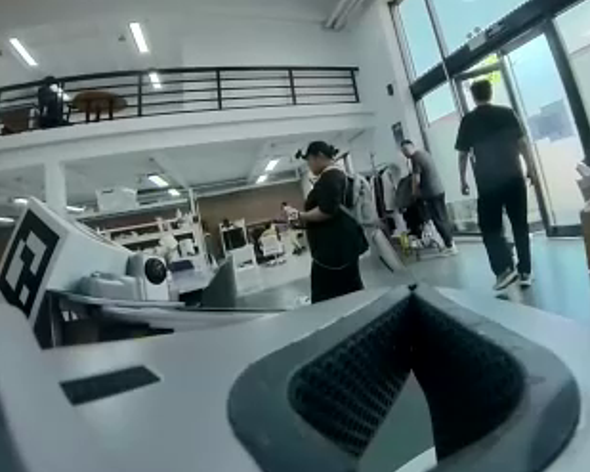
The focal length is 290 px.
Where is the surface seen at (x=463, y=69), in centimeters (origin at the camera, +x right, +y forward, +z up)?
(207.7, 284.6, 211.2)

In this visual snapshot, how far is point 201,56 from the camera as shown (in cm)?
441.8

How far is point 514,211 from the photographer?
177.1cm

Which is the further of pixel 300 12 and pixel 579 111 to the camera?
pixel 300 12

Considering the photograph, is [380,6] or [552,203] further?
[380,6]

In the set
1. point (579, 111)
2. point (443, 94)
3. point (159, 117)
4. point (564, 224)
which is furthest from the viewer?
point (159, 117)

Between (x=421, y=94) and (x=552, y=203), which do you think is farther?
(x=421, y=94)

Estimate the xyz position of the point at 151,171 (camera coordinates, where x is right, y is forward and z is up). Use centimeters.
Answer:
(-291.9, 593.9, 113.8)

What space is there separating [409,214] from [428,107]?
1715 millimetres

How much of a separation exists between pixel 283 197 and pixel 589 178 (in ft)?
23.448

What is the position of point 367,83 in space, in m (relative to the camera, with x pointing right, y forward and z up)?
(1.186, 4.659, 2.748)

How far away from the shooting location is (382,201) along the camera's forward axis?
4.168m

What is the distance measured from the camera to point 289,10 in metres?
4.486

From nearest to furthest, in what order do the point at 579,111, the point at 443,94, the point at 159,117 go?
the point at 579,111 < the point at 443,94 < the point at 159,117

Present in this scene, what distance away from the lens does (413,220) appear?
388.8cm

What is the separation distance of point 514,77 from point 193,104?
15.528 feet

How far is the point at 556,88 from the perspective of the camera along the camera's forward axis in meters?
1.788

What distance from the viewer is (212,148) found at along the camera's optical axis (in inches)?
199.48

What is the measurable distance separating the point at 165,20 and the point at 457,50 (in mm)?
4914

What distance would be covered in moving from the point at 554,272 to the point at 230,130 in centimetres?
459.4

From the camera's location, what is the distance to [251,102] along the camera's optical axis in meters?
4.664

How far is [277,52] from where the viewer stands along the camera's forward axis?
15.147 feet

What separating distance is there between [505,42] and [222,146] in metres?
4.550
